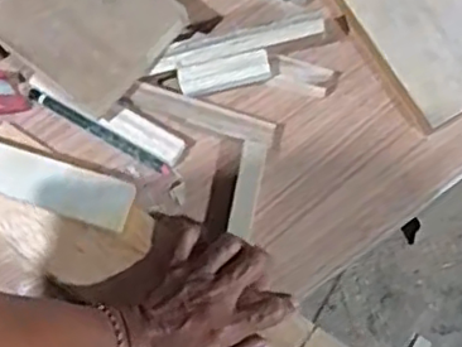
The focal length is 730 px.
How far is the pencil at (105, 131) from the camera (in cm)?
51.4
